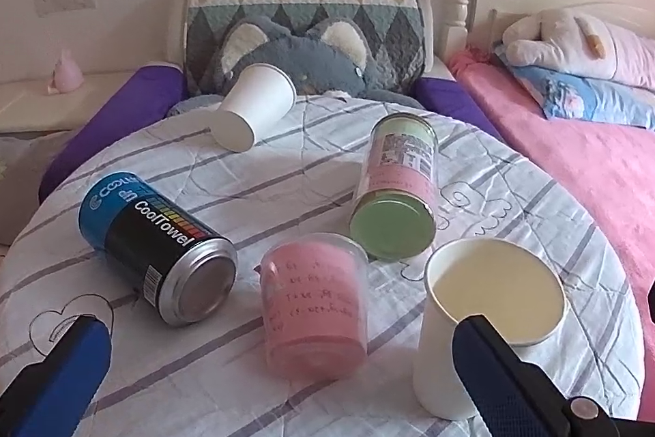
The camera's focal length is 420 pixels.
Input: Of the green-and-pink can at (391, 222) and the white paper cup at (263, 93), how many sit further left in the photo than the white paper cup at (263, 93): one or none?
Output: None
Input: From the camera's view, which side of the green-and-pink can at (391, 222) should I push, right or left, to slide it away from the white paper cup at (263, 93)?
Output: Left
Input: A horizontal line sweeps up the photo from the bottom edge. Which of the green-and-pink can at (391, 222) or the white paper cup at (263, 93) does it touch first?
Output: The green-and-pink can
